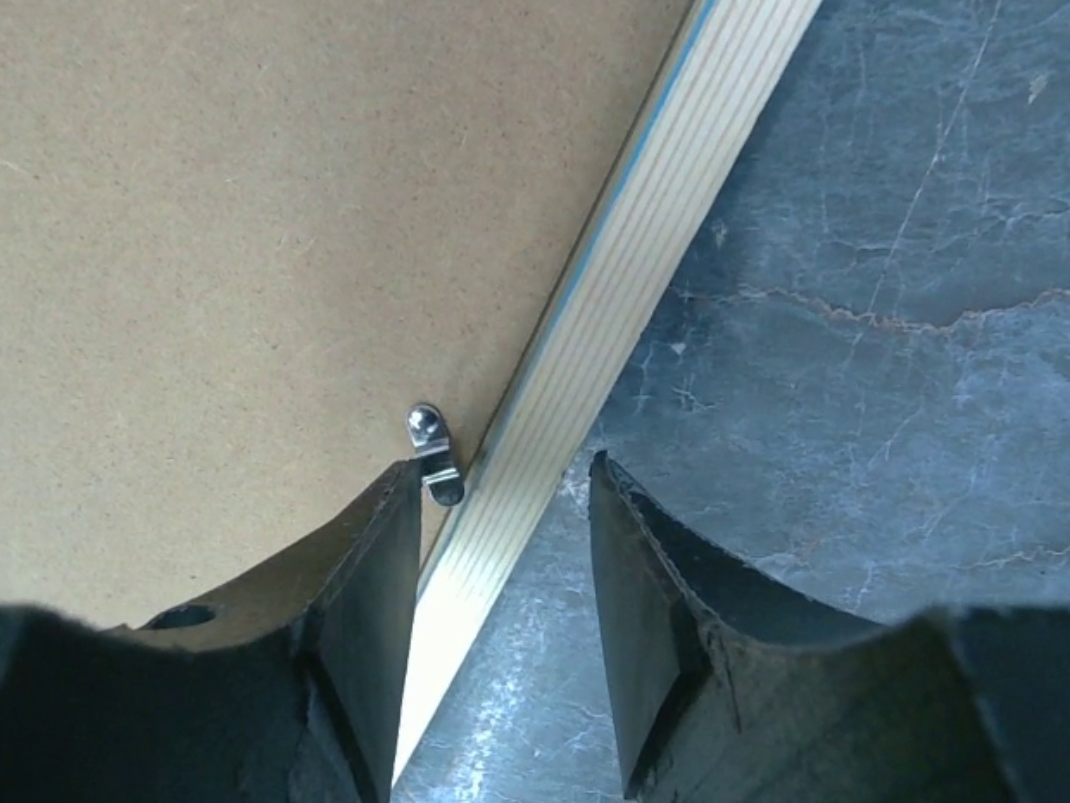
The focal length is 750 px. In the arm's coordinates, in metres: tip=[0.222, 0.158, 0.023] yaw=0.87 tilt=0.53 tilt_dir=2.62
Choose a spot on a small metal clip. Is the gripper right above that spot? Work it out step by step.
Small metal clip: at (427, 427)
Spot straight below the gripper: (509, 455)
Offset right in the picture ≈ -0.017 m
Offset up in the picture ≈ 0.006 m
Picture right, in the arm's axes = (cos(yaw), sin(yaw)) = (cos(0.87), sin(0.87)) = (0.645, 0.764)
Picture up, in the arm's axes = (-sin(yaw), cos(yaw)) = (-0.764, 0.645)
Move = offset right × picture right + offset up × picture up = -0.017 × (0.645, 0.764) + 0.006 × (-0.764, 0.645) = (-0.016, -0.009) m
New position = tip + move = (0.222, 0.158) + (-0.016, -0.009) = (0.206, 0.149) m
Distance to move = √((-0.016)² + (-0.009)²) = 0.018 m
Lined up (within 0.02 m)? 0.018 < 0.02, so yes
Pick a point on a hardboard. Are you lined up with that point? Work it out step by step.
Hardboard: at (188, 206)
Spot straight below the gripper: (509, 455)
Offset right in the picture ≈ -0.062 m
Offset up in the picture ≈ 0.051 m
Picture right, in the arm's axes = (cos(yaw), sin(yaw)) = (cos(0.87), sin(0.87)) = (0.645, 0.764)
Picture up, in the arm's axes = (-sin(yaw), cos(yaw)) = (-0.764, 0.645)
Move = offset right × picture right + offset up × picture up = -0.062 × (0.645, 0.764) + 0.051 × (-0.764, 0.645) = (-0.079, -0.014) m
New position = tip + move = (0.222, 0.158) + (-0.079, -0.014) = (0.143, 0.144) m
Distance to move = √((-0.079)² + (-0.014)²) = 0.080 m
Lined up (within 0.02 m)? 0.080 ≥ 0.02, so no
